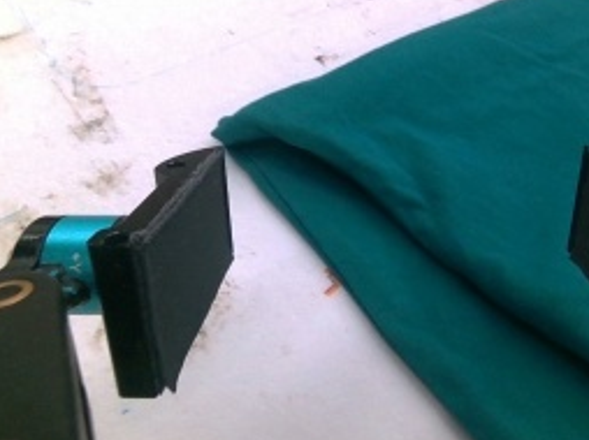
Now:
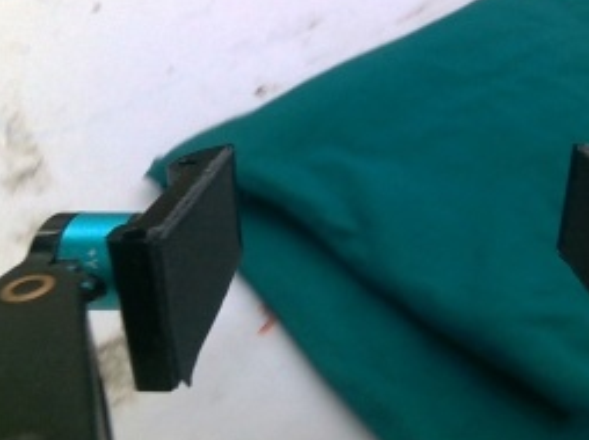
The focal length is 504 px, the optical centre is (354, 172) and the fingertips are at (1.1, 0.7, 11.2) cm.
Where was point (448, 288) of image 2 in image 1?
[515, 264]
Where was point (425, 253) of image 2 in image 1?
[491, 229]
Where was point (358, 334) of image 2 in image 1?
[422, 303]
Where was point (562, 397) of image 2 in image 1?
out of view
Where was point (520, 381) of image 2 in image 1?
[585, 359]
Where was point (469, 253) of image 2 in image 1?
[535, 232]
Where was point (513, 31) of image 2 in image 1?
[578, 16]
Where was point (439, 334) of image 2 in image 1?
[504, 310]
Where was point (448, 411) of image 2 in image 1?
[511, 382]
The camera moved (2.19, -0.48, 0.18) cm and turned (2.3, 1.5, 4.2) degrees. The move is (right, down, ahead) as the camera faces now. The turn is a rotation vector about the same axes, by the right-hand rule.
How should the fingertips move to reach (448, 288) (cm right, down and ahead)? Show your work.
In image 1: (515, 264)
Lens distortion: small
Corrected for the turn = (515, 264) rotated by (-2.3, -1.5, -4.2) degrees = (509, 273)
Disparity in x = 509 − 448 = 61 px
Pixels from centre = 509 − 354 = 155 px
Depth = (focal length × move right − pixels from centre × move ahead) ÷ disparity = (504 × 2.19 − 155 × 0.18) ÷ 61 = (1103.76 − 27.9) ÷ 61 = 1075.86 ÷ 61 = 17.6 cm
Right of the camera = (x − centre x) × depth ÷ focal length = (448 − 354) × 17.6 ÷ 504 = 3.3 cm
Down from the camera = (y − centre y) × depth ÷ focal length = (288 − 172) × 17.6 ÷ 504 = 4.1 cm
Offset = (right, down, depth) − fingertips = (3.3, 4.1, 17.6) − (1.1, 0.7, 11.2) = (2.2, 3.4, 6.4) cm
Between the fingers? no
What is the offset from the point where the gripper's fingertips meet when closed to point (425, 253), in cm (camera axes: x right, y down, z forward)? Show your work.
In image 1: (491, 229)
Lens distortion: small
Corrected for the turn = (491, 229) rotated by (-2.3, -1.5, -4.2) degrees = (482, 239)
Disparity in x = 482 − 425 = 57 px
Pixels from centre = 482 − 354 = 128 px
Depth = (focal length × move right − pixels from centre × move ahead) ÷ disparity = (504 × 2.19 − 128 × 0.18) ÷ 57 = (1103.76 − 23.04) ÷ 57 = 1080.72 ÷ 57 = 19.0 cm
Right of the camera = (x − centre x) × depth ÷ focal length = (425 − 354) × 19.0 ÷ 504 = 2.7 cm
Down from the camera = (y − centre y) × depth ÷ focal length = (253 − 172) × 19.0 ÷ 504 = 3.1 cm
Offset = (right, down, depth) − fingertips = (2.7, 3.1, 19.0) − (1.1, 0.7, 11.2) = (1.6, 2.4, 7.8) cm
Between the fingers? no
